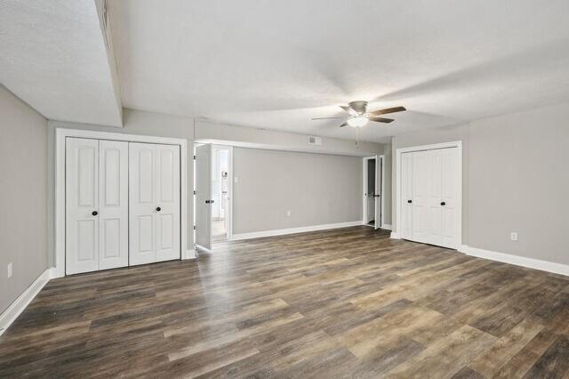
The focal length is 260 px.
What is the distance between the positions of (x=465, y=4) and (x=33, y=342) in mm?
4085

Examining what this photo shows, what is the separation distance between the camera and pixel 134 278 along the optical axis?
3.57m

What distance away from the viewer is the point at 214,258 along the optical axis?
14.9 ft

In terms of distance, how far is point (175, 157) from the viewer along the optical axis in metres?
4.40

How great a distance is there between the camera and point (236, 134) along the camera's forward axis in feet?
16.9

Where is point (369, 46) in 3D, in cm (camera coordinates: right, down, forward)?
(72, -121, 222)

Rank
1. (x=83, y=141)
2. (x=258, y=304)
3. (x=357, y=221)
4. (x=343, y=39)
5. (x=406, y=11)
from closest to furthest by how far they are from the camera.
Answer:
(x=406, y=11) < (x=343, y=39) < (x=258, y=304) < (x=83, y=141) < (x=357, y=221)

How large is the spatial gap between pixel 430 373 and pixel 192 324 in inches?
76.8

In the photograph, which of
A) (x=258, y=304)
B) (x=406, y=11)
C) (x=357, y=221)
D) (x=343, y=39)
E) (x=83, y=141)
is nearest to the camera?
(x=406, y=11)

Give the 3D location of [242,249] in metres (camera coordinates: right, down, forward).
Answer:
(-0.83, 1.18, 5.12)

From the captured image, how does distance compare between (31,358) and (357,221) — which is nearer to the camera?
(31,358)

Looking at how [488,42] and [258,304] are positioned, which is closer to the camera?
[488,42]

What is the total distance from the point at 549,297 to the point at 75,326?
16.4 feet

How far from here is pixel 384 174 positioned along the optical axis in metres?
7.36

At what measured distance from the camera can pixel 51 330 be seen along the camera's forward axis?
2320mm

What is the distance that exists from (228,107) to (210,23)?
203 cm

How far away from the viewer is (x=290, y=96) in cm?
344

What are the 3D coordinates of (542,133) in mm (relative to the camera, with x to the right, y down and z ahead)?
(3920, -857, 3961)

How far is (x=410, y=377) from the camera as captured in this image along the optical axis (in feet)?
5.74

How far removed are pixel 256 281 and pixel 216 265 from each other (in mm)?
990

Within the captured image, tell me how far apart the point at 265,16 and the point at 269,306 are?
262cm

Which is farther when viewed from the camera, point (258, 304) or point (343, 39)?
point (258, 304)

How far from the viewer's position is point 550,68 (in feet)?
8.51
